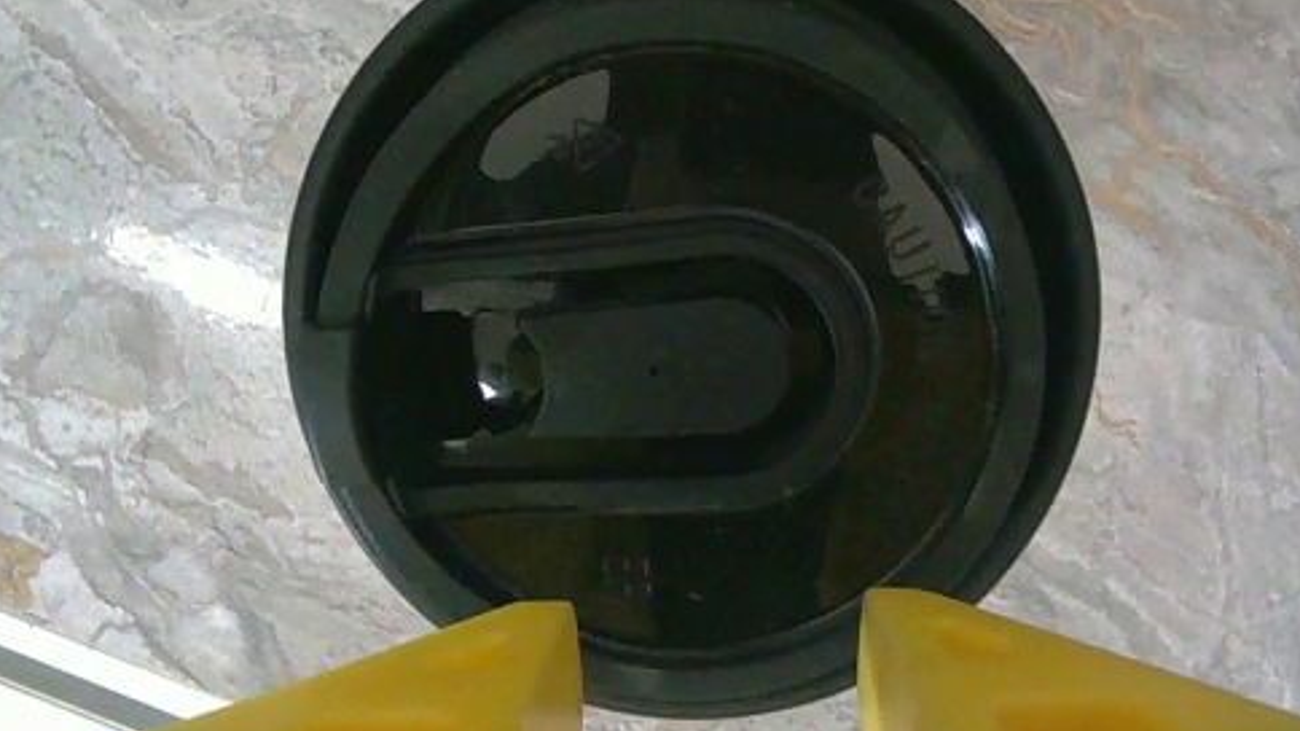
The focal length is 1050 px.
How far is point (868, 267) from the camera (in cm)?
9.9
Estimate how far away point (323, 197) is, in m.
0.107
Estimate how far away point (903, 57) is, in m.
0.102
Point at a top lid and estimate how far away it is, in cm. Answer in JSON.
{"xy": [680, 339], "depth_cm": 9.9}
